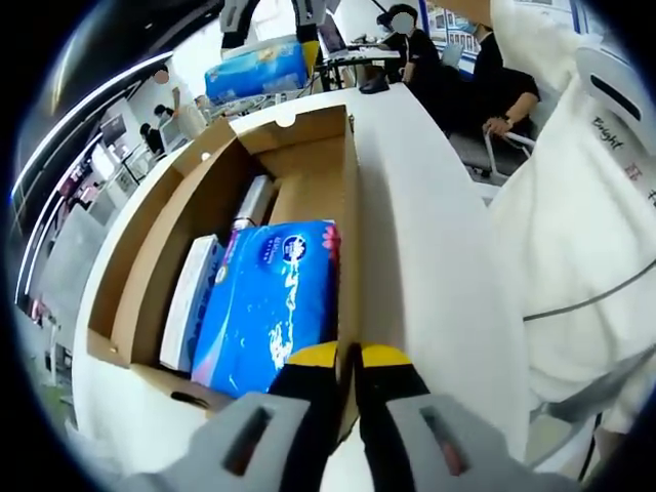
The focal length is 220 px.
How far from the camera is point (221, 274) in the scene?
0.146 metres

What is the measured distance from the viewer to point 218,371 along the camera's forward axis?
0.342 feet

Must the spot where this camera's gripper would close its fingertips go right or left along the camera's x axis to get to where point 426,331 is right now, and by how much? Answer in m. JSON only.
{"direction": "right", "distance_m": 0.069}

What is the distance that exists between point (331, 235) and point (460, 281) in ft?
0.396

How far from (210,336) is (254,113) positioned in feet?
2.624

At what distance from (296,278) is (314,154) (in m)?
0.199

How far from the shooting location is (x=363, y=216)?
0.234 metres

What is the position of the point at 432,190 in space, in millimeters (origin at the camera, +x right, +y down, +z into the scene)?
(107, -74, 240)

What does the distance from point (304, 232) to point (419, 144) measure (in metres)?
0.266

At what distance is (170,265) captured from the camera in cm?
14.0

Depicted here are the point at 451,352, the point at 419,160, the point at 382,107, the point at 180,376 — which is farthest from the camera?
the point at 382,107

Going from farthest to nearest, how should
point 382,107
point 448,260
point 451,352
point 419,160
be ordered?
point 382,107 > point 419,160 > point 448,260 > point 451,352

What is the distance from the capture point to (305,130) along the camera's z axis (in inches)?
9.30

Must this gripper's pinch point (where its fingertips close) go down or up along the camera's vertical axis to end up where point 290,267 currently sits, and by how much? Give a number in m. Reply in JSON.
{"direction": "up", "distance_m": 0.040}

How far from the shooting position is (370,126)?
0.364 m

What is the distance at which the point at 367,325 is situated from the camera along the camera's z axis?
0.550 ft

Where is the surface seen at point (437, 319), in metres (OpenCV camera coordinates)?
(0.076, 0.056, 0.158)

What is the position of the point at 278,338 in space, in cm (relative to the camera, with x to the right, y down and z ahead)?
(-3.8, 5.0, 11.3)

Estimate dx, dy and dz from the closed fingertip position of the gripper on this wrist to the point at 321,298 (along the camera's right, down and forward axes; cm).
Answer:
(-1.1, -2.1, 0.5)

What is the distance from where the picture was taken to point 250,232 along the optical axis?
16.3cm

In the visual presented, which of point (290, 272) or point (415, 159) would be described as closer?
point (290, 272)

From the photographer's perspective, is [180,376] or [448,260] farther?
[448,260]

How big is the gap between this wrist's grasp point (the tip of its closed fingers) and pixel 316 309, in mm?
21

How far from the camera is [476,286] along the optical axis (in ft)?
0.544

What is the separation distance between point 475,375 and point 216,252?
237mm

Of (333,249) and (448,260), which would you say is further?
(448,260)

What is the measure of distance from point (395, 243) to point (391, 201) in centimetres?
5.9
